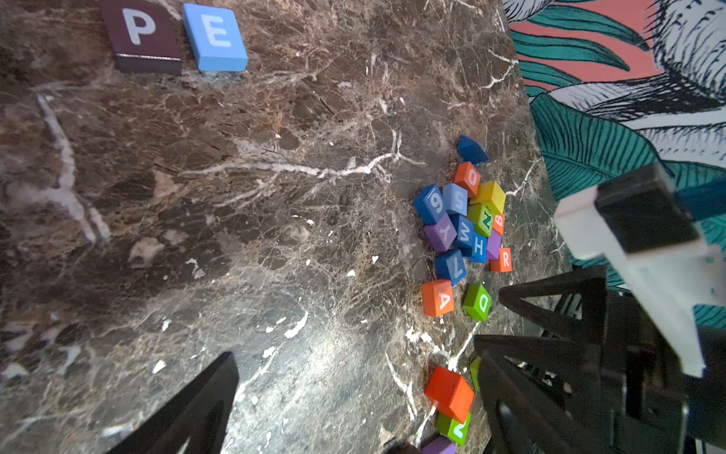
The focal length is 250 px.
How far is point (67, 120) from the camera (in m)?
0.127
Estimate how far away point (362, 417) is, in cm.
20.5
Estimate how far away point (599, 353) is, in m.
0.127
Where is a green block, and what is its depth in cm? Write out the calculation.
Position in the image: (452, 429)
Opposite edges: (436, 422), (467, 429)
Apparent size = sqrt((467 - 436)^2 + (429 - 422)^2) = 32 px
Real size: about 3.1 cm
Depth = focal length * real size / apparent size = 250 * 3.1 / 32 = 24.2 cm
